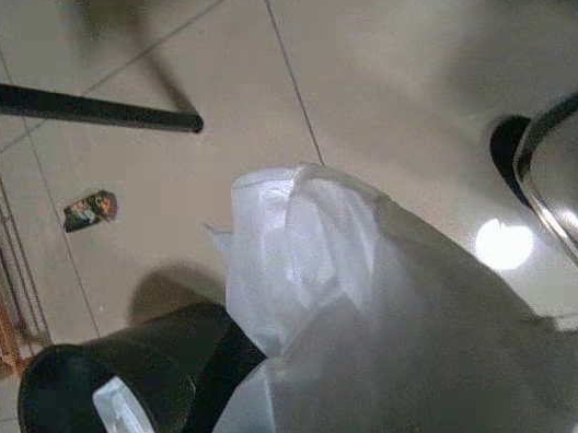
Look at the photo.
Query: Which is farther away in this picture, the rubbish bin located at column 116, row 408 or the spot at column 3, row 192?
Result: the spot at column 3, row 192
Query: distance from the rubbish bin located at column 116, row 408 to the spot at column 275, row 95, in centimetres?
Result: 52.9 centimetres
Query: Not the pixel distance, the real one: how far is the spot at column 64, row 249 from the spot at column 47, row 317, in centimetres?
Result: 17.7 centimetres
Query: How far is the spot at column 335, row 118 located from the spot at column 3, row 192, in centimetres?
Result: 76.3 centimetres
